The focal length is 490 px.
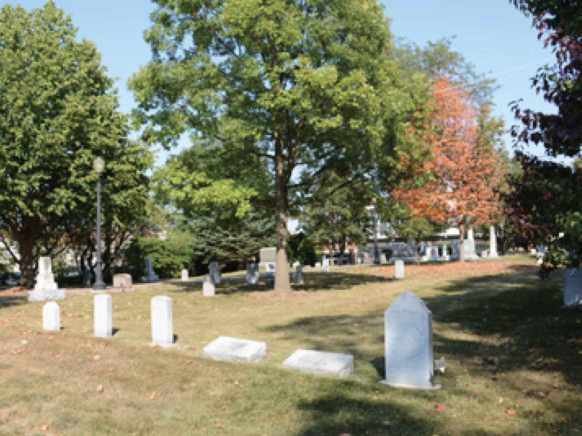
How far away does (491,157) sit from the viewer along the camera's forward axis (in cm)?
3175

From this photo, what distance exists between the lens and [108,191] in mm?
26400

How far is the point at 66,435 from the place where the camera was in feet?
18.3

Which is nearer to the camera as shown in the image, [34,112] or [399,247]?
[34,112]

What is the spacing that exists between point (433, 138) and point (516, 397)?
86.0 feet

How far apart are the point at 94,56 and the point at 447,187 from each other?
2297 cm

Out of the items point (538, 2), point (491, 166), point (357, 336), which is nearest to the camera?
point (538, 2)

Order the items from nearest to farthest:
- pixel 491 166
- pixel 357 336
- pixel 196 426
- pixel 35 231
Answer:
pixel 196 426 < pixel 357 336 < pixel 35 231 < pixel 491 166

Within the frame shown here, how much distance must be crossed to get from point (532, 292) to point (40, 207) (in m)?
23.1

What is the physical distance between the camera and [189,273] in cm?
3989

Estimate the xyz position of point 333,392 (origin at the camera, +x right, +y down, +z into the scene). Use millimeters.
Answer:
(604, 2471, 6890)

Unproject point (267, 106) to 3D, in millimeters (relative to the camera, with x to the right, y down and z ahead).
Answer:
(-792, -3808, 16549)

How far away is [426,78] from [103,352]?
23.0m

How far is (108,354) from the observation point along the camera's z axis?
9247mm

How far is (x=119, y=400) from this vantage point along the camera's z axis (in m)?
6.71

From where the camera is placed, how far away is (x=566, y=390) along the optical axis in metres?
6.79

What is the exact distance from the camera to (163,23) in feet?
64.1

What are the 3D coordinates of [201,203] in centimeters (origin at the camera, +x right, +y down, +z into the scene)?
(-345, -57, 1874)

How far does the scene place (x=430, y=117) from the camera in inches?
1156

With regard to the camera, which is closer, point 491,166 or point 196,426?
point 196,426

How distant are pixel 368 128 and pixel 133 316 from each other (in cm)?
997

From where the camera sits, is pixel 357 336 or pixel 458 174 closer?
pixel 357 336

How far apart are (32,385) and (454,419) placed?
6.05 metres
